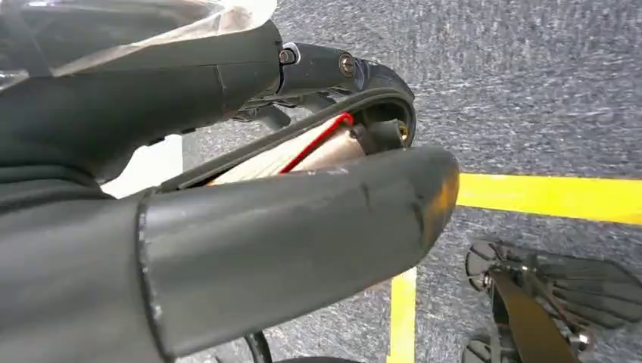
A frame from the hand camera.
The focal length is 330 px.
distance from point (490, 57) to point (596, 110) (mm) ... 170
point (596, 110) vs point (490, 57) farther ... point (490, 57)
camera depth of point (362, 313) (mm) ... 761
